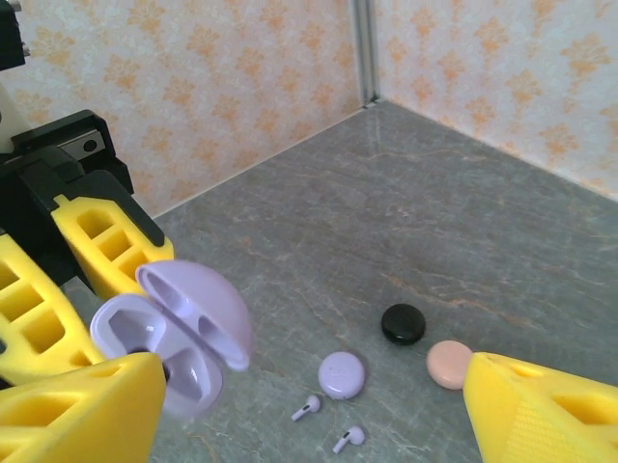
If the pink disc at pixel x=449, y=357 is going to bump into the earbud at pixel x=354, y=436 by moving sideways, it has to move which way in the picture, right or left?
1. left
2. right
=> 1. left
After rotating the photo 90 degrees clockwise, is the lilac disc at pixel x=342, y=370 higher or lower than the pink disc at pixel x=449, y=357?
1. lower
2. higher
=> 2. higher
